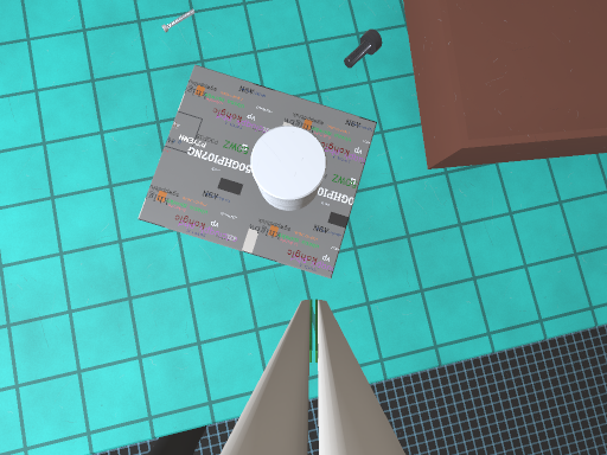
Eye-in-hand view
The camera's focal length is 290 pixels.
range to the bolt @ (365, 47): 21.4 centimetres
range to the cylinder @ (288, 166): 13.7 centimetres
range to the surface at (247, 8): 22.4 centimetres
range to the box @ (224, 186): 17.1 centimetres
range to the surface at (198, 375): 19.9 centimetres
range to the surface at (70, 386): 19.5 centimetres
